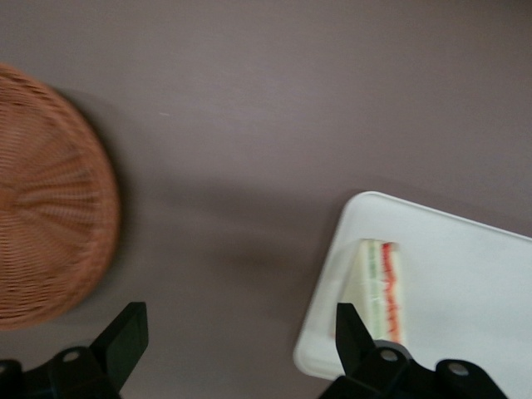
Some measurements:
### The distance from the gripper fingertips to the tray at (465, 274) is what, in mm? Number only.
390

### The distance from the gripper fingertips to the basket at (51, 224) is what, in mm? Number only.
335

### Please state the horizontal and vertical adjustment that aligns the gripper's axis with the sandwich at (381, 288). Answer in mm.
145 right, 80 down

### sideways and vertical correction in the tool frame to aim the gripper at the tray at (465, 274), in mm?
280 right, 87 down

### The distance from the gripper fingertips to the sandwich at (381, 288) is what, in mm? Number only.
260

